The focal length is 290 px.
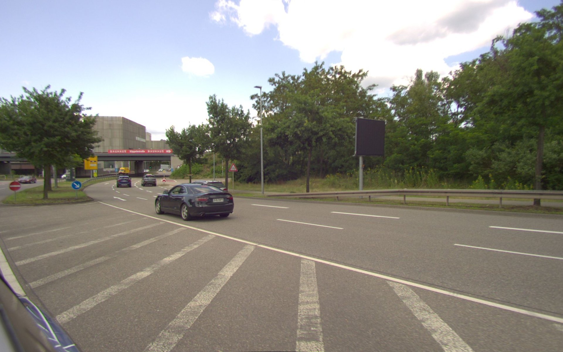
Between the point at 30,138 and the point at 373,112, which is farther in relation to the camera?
the point at 373,112

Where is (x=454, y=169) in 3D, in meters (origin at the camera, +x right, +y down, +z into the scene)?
(12.80, -0.36, 21.11)

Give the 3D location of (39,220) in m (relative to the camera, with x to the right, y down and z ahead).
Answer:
(-8.95, 1.65, 11.02)

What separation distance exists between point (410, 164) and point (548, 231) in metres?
16.9

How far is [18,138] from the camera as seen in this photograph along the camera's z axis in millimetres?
19753

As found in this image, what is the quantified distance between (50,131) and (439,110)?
1191 inches

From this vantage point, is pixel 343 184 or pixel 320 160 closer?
pixel 343 184

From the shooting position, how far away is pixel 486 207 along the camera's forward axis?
11.9 meters

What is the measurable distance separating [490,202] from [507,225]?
622 centimetres

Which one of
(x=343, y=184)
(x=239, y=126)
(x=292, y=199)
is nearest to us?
(x=292, y=199)

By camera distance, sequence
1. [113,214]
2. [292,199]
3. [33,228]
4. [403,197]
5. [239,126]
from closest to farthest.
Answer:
[33,228] → [113,214] → [403,197] → [292,199] → [239,126]

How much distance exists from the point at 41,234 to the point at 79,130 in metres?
14.3

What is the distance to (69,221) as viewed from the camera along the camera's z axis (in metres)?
10.8

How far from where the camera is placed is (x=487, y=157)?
18.1 m

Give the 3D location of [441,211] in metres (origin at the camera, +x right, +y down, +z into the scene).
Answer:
(7.10, 1.52, 12.61)

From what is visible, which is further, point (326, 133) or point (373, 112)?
point (373, 112)

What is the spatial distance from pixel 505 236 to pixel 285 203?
12.2 m

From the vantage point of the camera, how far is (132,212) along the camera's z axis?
527 inches

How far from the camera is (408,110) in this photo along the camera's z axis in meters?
25.0

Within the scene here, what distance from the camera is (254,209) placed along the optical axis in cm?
958

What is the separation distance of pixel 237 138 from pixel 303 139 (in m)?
8.71

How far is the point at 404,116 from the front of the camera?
24646 mm

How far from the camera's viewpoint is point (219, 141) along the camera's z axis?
1029 inches
